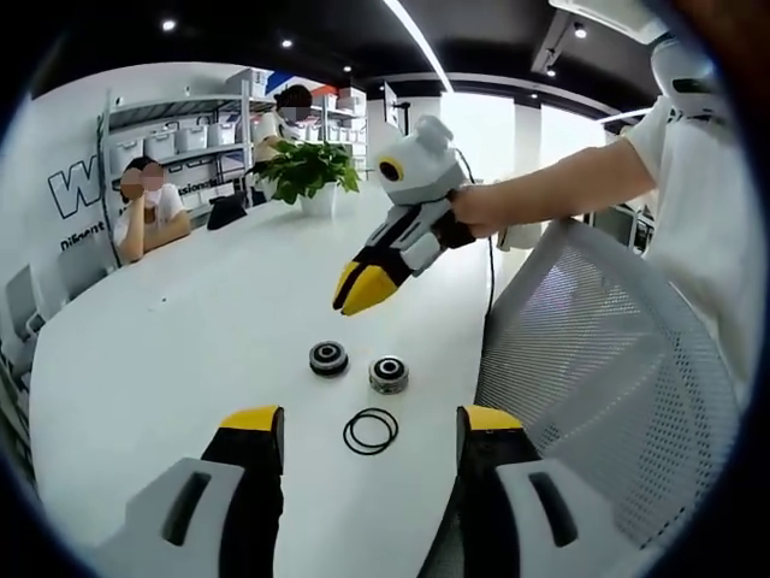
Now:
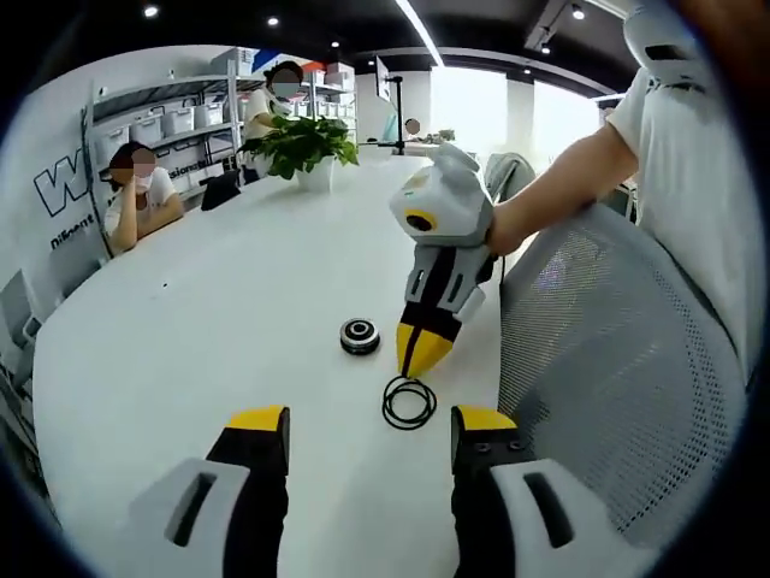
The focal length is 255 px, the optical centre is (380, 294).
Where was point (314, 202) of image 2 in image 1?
[315, 228]
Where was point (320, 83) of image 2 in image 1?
[332, 108]
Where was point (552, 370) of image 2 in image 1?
[528, 401]
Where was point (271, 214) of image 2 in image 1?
[271, 238]
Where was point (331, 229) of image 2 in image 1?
[325, 254]
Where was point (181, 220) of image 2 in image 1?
[187, 237]
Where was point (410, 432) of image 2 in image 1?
[371, 457]
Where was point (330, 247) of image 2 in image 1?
[321, 272]
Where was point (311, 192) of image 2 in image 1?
[312, 217]
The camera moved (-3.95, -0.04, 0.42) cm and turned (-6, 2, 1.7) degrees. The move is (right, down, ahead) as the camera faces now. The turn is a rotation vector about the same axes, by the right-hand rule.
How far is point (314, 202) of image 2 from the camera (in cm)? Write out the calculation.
Match in image 1: (315, 228)
Lens distortion: small
With the camera's turn undone = (315, 228) rotated by (6, -2, -1.7) degrees = (301, 200)
Disparity in x = 301 − 314 = -13 px
Pixels from centre = 301 − 380 = -79 px
Depth = (focal length × move right − pixels from centre × move ahead) / disparity = (255 × (-3.95) − (-79) × 0.42) / (-13) = (-1007.25 − (-33.18)) / (-13) = -974.07 / (-13) = 74.9 cm
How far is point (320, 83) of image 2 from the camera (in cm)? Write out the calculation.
Match in image 1: (332, 108)
Lens distortion: too large to triangulate
Depth ≈ 279.0 cm
